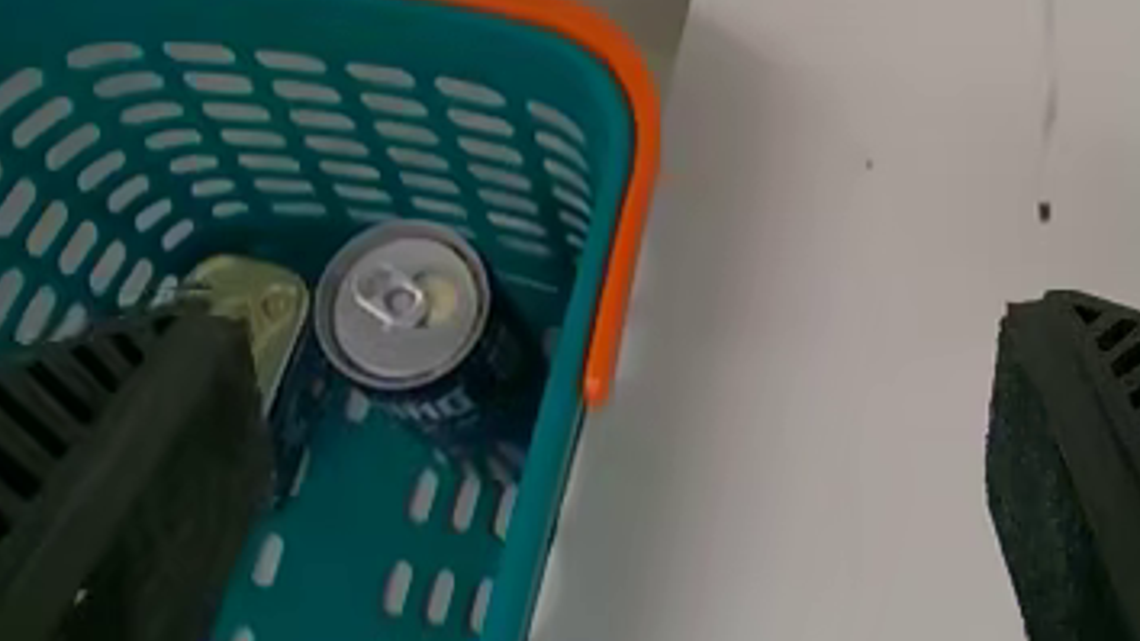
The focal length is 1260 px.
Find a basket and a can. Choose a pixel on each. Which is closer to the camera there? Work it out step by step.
Basket: pixel (72, 117), depth ≈ 46.3 cm
Can: pixel (413, 320), depth ≈ 38.3 cm
Comparison: 38.3 < 46.3
Closer to the camera: can
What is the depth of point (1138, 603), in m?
0.082
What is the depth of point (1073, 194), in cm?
40.4
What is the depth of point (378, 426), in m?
0.530
